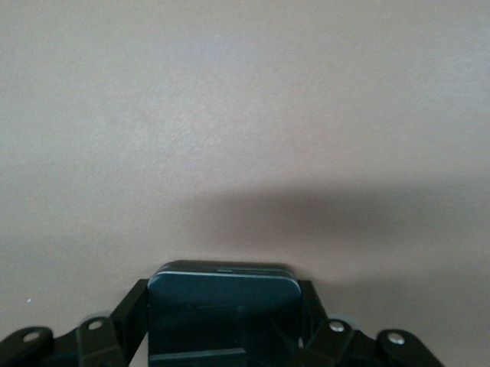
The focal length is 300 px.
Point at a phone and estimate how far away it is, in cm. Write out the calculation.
Pixel: (218, 313)
Edges: (148, 313), (299, 313)
Size in the image = 299 − 148 = 151 px
Real size ≈ 7.0 cm
Depth = focal length × real size / size in the image = 300 × 7.0 / 151 = 13.9 cm
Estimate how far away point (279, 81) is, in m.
0.148
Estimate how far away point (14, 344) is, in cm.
9.8
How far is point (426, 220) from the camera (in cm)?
14.7
